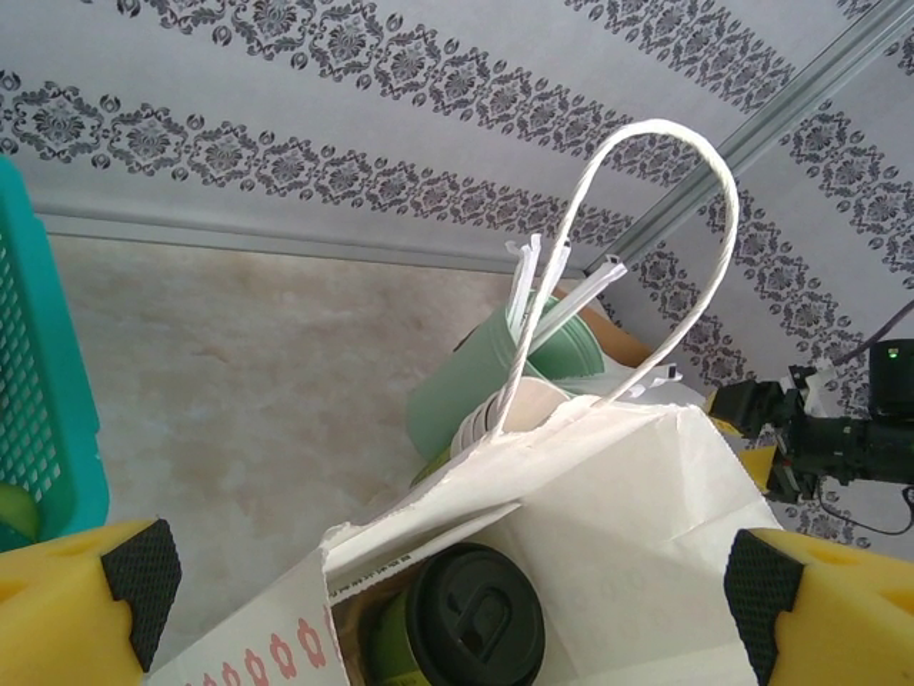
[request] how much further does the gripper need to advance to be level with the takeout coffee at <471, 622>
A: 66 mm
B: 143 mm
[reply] B
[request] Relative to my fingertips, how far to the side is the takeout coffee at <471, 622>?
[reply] right: 12 mm
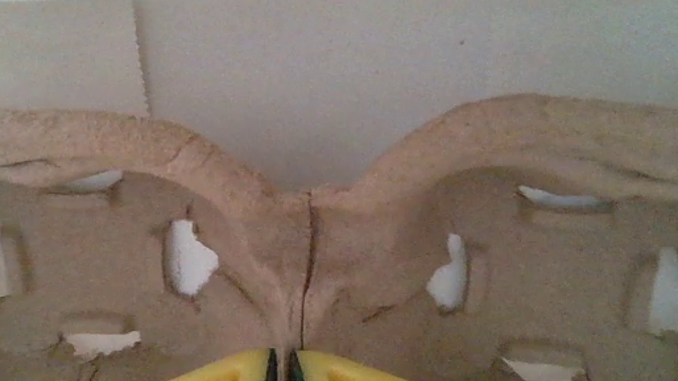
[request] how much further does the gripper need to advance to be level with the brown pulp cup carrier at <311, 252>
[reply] 18 mm
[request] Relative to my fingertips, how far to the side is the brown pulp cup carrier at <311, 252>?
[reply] right: 5 mm
